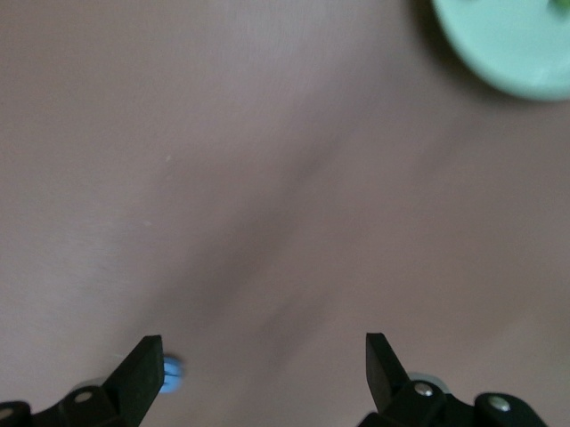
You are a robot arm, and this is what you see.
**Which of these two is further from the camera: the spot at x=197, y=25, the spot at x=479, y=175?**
spot at x=479, y=175

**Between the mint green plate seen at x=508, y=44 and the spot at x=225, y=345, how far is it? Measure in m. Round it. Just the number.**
0.32

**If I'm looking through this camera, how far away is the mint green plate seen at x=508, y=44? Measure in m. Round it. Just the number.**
0.24

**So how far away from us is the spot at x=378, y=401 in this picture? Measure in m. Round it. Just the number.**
0.13

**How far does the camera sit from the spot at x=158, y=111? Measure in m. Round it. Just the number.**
0.24

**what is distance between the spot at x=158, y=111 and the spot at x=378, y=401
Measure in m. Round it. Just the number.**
0.22

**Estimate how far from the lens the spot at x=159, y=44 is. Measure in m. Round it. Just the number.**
0.23

